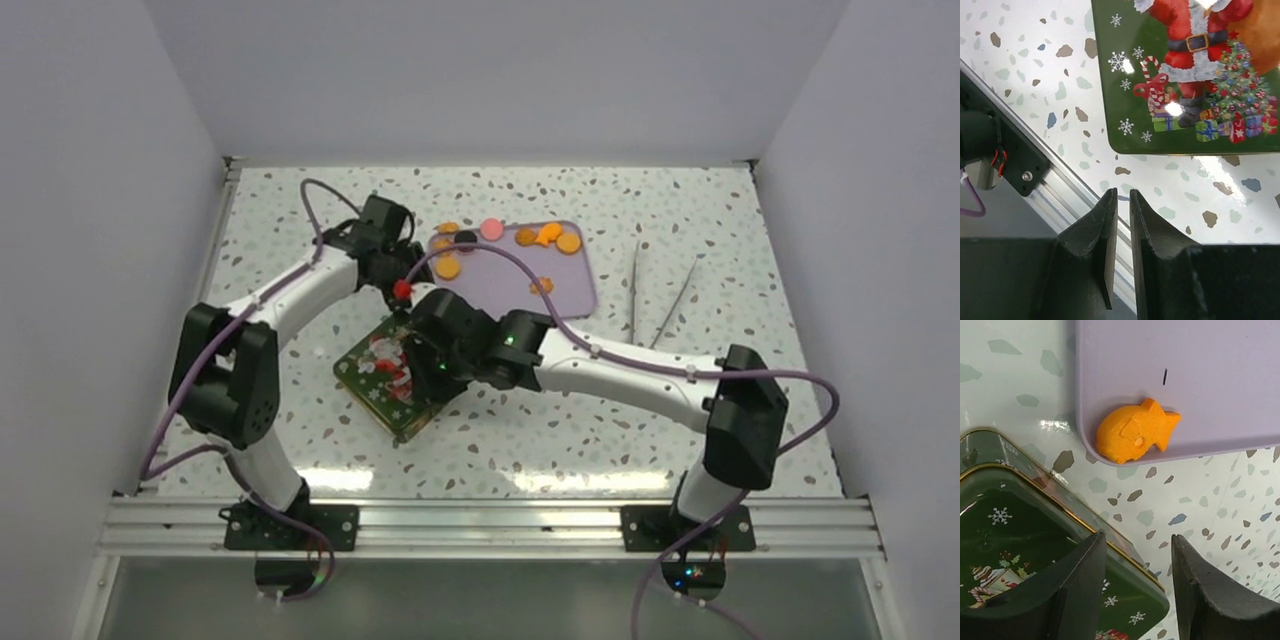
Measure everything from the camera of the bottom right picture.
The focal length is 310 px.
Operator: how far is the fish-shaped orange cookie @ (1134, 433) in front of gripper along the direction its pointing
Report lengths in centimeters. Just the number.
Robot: 7.1
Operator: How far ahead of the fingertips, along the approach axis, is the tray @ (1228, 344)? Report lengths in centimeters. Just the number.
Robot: 13.6
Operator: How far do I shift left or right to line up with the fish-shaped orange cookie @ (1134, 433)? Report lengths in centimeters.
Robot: left by 0.4
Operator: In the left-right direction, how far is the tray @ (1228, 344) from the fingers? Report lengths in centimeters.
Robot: right by 6.1
